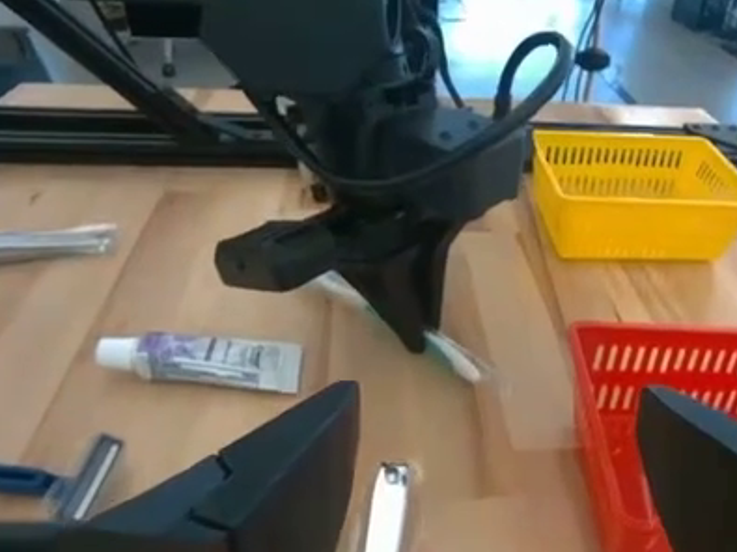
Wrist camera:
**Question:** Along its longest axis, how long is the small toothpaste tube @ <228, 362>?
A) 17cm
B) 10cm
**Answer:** B) 10cm

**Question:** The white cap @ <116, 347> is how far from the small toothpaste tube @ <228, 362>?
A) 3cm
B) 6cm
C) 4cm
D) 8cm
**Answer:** B) 6cm

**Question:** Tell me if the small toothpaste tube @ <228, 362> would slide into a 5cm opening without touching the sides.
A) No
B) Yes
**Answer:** B) Yes

